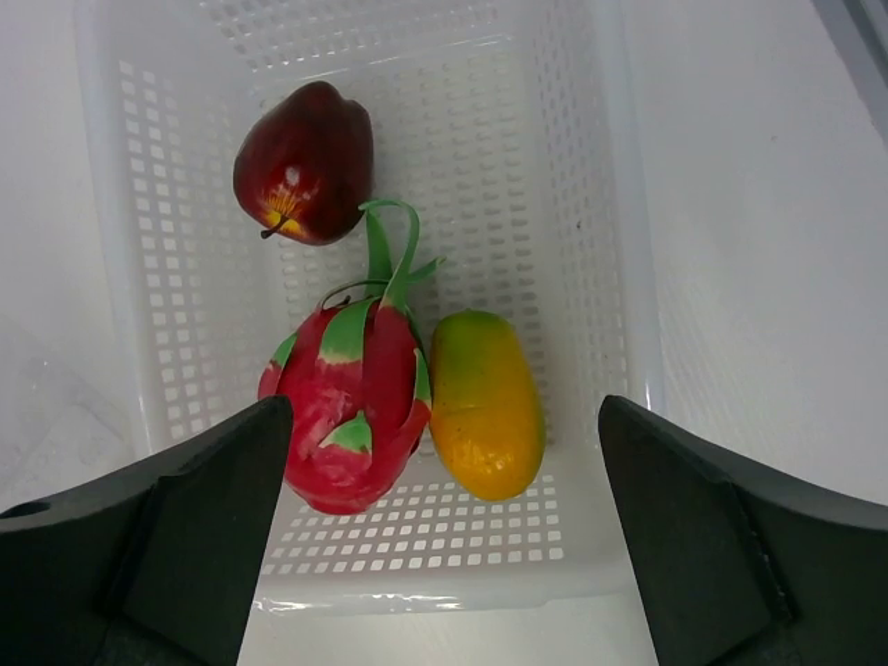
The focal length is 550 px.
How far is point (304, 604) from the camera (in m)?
0.28
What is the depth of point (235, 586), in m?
0.11
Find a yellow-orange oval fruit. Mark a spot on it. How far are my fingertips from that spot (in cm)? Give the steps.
Where the fingertips would meet: pixel (443, 410), depth ≈ 14.9 cm
Yellow-orange oval fruit: pixel (489, 429), depth ≈ 28.8 cm
Forward = object depth - fingertip depth = 28.8 - 14.9 = 13.9 cm
Right of the fingertips ≈ 2.3 cm
Down from the fingertips ≈ 2.9 cm
Total distance = √(forward² + right² + down²) = √(13.9² + 2.3² + 2.9²) = 14.4 cm
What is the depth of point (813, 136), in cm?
32.0
